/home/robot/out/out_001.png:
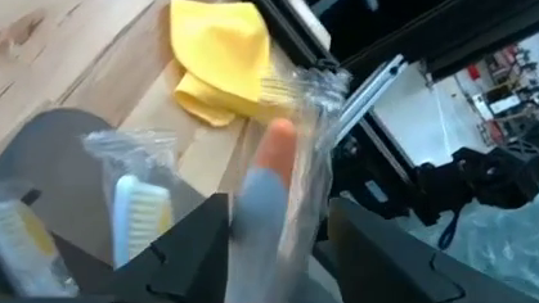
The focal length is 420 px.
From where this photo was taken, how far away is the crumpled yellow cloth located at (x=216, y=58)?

0.355 m

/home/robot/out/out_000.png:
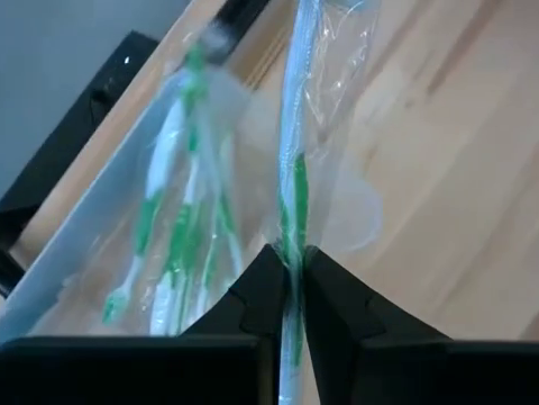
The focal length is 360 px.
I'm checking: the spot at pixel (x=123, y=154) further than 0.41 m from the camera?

No

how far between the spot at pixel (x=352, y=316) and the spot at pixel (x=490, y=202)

0.275 m

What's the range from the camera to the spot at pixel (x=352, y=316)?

0.065 m

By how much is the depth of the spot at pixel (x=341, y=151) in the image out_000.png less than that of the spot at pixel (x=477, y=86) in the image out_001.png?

5.320 m

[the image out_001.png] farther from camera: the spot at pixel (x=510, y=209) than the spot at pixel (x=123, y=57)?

Yes

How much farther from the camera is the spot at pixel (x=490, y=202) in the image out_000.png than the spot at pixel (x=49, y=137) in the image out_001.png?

0.150 m

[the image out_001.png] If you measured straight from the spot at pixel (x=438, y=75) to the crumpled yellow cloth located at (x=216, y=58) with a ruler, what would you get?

5.935 m

